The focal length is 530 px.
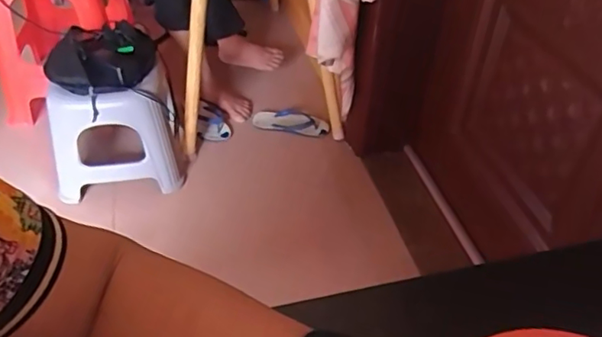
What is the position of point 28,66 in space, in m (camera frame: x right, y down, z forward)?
(-0.753, -0.286, 1.540)

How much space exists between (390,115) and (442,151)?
261 mm

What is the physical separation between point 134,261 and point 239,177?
1329mm

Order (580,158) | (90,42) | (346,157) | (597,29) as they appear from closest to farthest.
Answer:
(597,29), (580,158), (90,42), (346,157)

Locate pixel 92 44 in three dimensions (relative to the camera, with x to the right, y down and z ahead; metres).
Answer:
(-0.520, -0.314, 1.374)

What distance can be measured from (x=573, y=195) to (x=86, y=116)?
42.83 inches

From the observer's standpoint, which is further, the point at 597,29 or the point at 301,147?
the point at 301,147

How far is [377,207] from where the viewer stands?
61.51 inches

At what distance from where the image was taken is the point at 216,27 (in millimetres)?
1763

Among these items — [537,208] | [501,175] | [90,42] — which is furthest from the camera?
[90,42]

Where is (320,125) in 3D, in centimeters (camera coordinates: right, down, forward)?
(6.5, -14.2, 173.6)

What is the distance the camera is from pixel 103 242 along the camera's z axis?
35.6cm

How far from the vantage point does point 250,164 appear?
5.530 feet

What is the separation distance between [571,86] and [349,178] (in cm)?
77.5

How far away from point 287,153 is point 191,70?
0.385 metres

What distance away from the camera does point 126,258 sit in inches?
13.78

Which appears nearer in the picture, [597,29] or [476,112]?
[597,29]

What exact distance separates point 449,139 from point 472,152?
15.0 centimetres

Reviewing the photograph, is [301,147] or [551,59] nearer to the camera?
[551,59]

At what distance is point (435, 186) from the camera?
1567 mm

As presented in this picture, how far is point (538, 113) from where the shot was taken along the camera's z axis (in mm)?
1070

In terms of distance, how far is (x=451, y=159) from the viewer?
1.489 m

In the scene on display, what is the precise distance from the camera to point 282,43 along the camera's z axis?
7.122 feet
